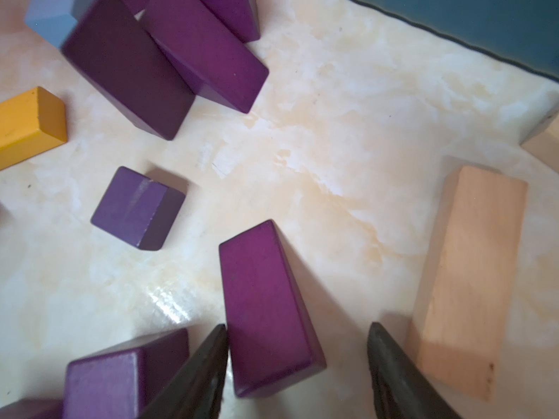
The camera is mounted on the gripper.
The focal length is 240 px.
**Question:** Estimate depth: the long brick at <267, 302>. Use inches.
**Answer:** 3.7

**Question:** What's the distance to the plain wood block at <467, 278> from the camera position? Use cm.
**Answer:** 8.3

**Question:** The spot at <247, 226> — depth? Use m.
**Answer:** 0.118

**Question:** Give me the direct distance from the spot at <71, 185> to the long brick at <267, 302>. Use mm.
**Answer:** 133

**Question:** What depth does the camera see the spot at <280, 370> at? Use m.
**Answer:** 0.083

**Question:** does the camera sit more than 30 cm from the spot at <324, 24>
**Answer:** No.

